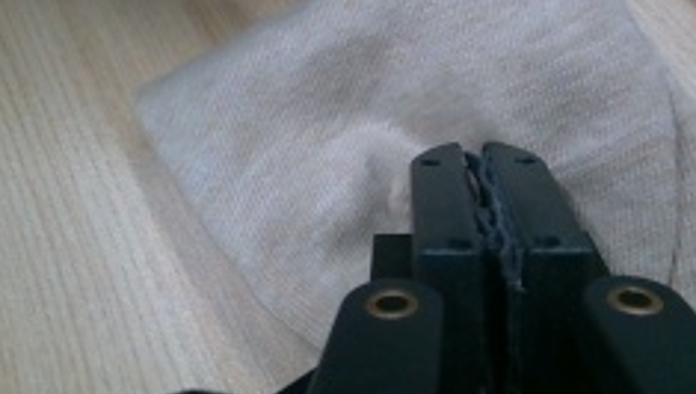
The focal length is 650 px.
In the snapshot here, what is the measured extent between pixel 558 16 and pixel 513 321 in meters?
0.055

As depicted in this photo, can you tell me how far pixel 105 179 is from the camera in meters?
0.141

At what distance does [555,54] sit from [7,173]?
0.118 m

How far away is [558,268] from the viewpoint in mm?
64

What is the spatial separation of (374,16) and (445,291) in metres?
0.052

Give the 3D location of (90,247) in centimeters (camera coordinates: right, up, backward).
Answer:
(-5.1, -1.0, -13.6)

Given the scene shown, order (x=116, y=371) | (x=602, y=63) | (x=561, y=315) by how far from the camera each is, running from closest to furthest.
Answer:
1. (x=561, y=315)
2. (x=602, y=63)
3. (x=116, y=371)

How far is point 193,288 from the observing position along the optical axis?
12.8cm

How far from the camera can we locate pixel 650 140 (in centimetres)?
9.4

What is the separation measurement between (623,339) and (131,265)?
0.101m

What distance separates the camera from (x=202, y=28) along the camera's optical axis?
0.151m

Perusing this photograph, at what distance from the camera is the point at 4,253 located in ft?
0.458

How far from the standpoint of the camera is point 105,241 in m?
0.136

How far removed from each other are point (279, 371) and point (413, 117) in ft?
0.165

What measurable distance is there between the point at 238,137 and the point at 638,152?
6.2 cm

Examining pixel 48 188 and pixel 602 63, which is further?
pixel 48 188

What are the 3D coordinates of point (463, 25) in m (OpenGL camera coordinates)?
(0.018, 0.027, -0.099)

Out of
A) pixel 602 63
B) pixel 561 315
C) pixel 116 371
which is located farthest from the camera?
pixel 116 371

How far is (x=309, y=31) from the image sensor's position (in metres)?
0.104

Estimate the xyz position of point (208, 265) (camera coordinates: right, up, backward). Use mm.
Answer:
(-26, -13, -129)

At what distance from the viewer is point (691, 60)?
0.124 meters

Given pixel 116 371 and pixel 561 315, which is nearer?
pixel 561 315

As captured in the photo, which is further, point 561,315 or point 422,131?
point 422,131
